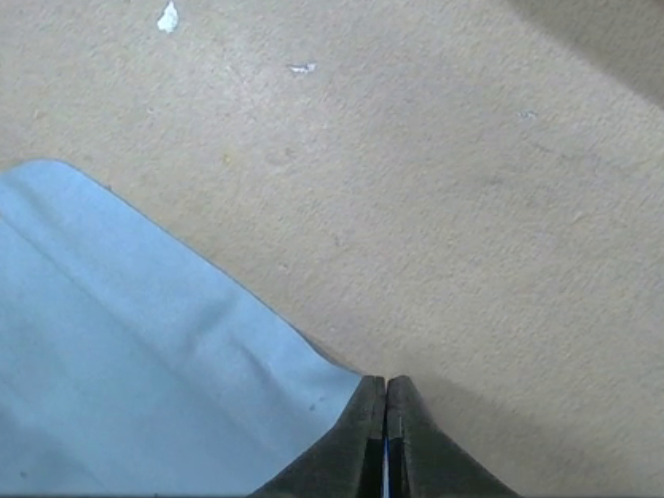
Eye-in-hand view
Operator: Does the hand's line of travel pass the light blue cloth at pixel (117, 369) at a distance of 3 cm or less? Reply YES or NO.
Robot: NO
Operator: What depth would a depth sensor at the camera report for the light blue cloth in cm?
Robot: 17.2 cm
